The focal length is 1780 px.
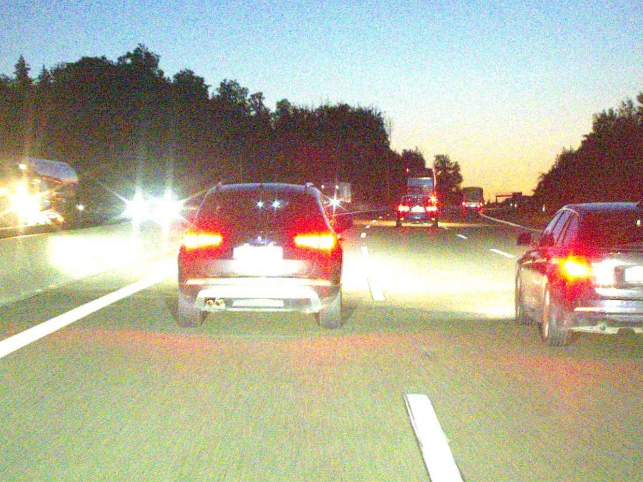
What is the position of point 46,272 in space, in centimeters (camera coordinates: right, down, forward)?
(-395, 45, 2552)

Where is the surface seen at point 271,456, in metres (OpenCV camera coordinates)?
(-0.29, 1.23, 10.20)

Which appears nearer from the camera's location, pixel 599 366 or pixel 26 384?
pixel 26 384

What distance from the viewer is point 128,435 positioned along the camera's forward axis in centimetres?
1109

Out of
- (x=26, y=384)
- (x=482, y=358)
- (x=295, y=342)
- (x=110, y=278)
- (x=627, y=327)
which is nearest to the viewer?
(x=26, y=384)

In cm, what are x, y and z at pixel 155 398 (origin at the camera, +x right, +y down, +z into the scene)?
(-119, 113, 1282)

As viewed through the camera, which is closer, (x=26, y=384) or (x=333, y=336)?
(x=26, y=384)

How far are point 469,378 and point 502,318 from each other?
262 inches

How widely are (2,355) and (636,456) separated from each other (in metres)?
7.20

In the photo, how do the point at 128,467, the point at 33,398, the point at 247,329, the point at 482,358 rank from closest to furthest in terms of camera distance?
the point at 128,467 → the point at 33,398 → the point at 482,358 → the point at 247,329

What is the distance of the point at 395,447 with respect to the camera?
416 inches

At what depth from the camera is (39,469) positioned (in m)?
9.61

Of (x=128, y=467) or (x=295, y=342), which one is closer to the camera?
(x=128, y=467)

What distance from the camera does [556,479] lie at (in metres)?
9.52

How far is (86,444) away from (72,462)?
66 centimetres

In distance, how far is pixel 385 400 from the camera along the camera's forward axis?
12.8m

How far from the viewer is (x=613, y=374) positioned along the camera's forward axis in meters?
14.9

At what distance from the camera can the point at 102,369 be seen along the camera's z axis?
14762 mm

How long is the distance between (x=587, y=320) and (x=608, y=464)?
5.39 m

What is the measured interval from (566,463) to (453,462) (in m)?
0.65

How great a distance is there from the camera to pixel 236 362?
51.3 ft

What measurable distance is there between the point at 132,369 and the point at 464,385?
2847 mm

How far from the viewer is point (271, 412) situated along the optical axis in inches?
485
